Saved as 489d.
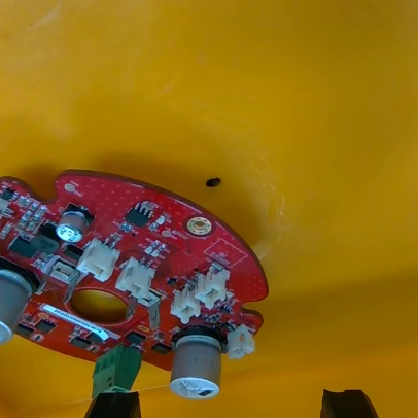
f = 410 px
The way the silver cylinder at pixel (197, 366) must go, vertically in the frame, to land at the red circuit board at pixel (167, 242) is up.
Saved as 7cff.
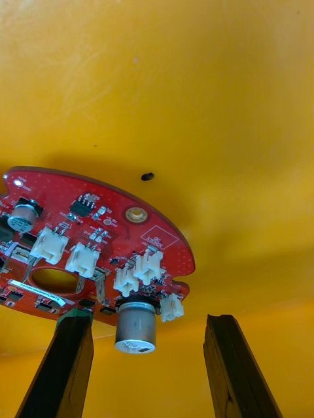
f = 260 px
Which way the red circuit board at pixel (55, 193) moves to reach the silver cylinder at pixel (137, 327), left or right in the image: right.
